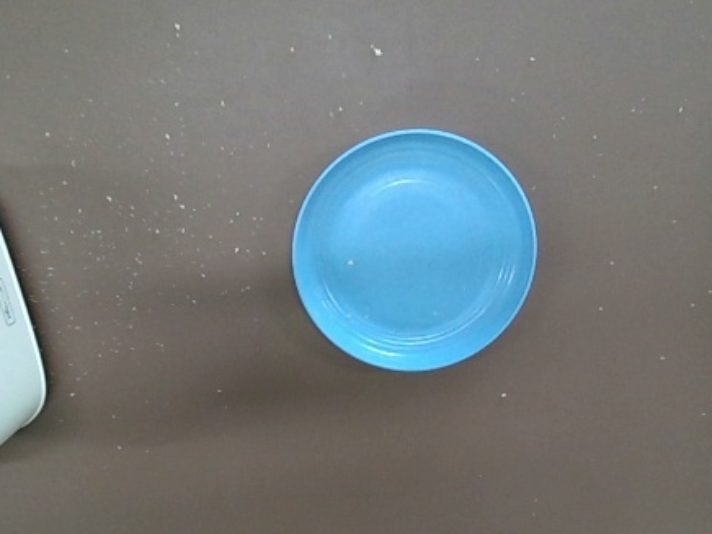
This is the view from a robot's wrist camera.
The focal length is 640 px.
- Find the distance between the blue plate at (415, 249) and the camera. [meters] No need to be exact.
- Roughly 0.53 m
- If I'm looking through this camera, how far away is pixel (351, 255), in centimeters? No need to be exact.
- Roughly 53 cm
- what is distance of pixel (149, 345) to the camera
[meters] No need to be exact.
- Roughly 0.54 m
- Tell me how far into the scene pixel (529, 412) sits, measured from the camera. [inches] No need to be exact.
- Roughly 22 in
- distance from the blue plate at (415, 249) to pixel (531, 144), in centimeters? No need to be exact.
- Roughly 13 cm
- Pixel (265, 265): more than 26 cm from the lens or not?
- Yes
